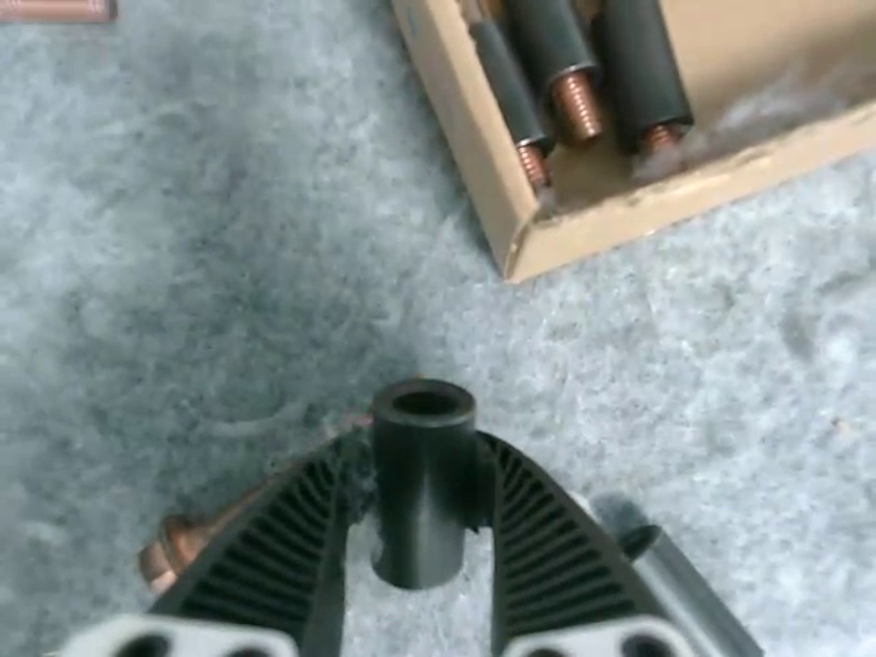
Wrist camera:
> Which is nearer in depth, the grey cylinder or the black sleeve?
The black sleeve.
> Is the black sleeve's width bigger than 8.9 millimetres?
Yes.
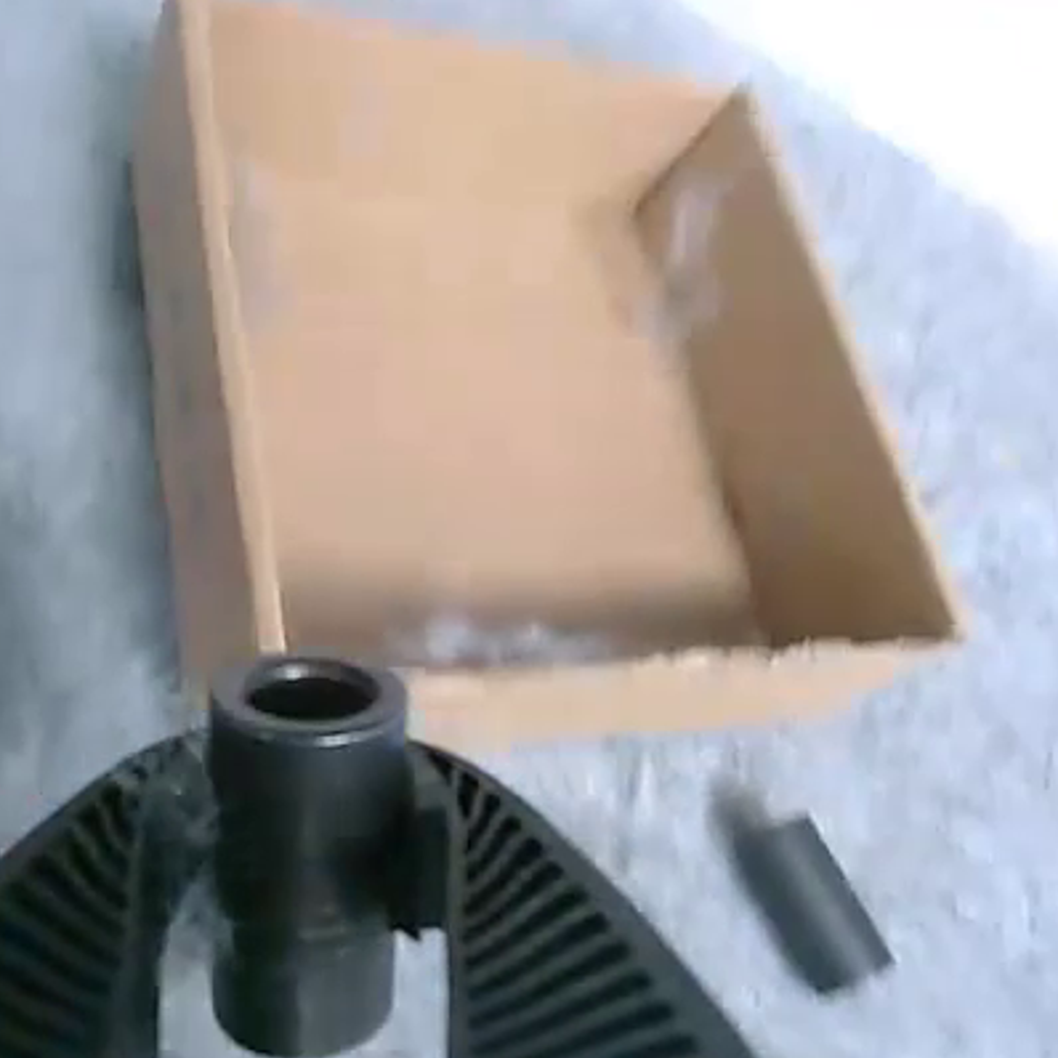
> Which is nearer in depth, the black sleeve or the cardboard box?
The black sleeve.
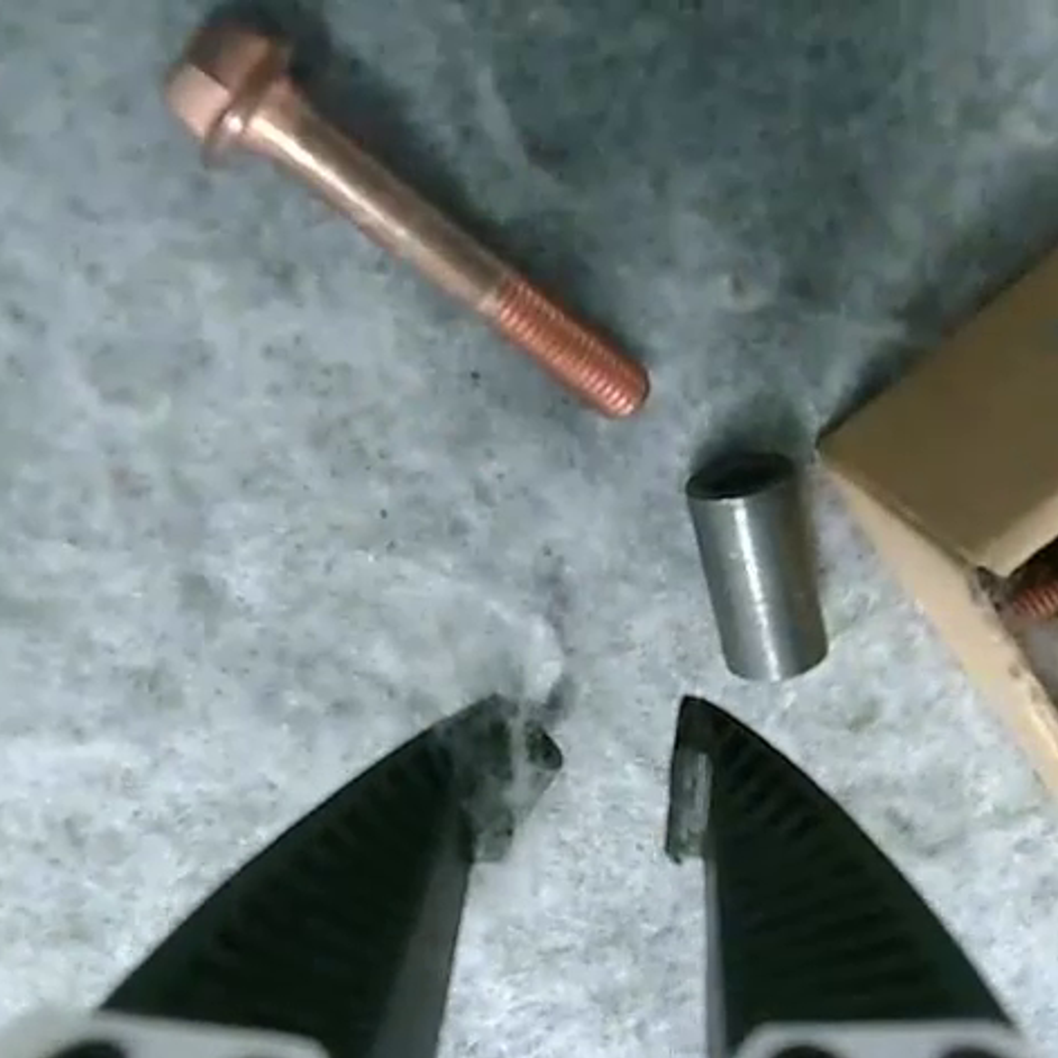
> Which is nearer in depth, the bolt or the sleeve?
The bolt.
